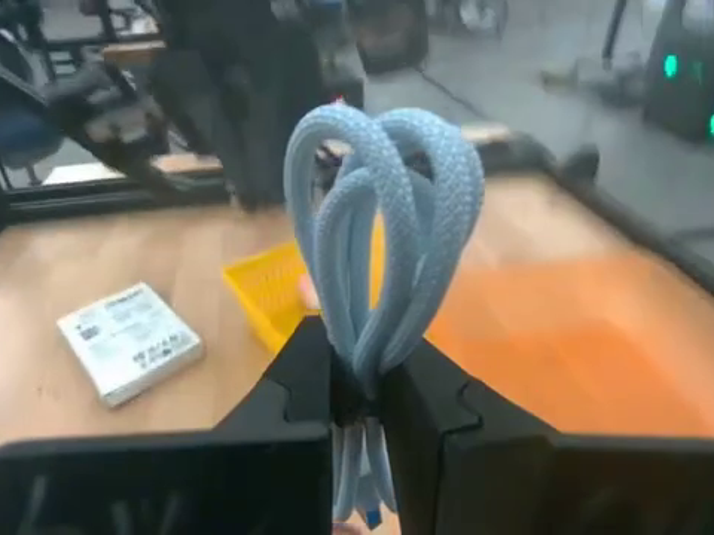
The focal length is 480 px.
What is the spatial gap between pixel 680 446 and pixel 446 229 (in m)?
0.041

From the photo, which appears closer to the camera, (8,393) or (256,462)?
(256,462)

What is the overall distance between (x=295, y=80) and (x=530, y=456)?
19.7 cm

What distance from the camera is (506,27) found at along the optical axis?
187.66 inches

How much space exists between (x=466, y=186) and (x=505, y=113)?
387.3 cm

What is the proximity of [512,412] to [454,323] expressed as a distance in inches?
13.34

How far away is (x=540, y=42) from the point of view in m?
4.571

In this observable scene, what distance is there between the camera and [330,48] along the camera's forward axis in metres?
0.221

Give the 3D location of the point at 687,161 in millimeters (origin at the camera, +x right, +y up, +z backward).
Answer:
(1869, 604, -2887)

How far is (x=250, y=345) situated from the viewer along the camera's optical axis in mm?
400

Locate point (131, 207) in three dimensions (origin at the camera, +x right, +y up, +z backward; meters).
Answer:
(-0.291, 0.078, -0.599)

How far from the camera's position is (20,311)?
0.435m

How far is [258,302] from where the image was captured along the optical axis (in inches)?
16.45

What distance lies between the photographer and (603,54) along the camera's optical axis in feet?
14.044

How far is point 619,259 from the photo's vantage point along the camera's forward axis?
39.6cm

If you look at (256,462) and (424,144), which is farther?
(424,144)

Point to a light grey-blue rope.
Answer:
[381,223]

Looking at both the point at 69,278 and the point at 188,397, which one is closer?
the point at 188,397
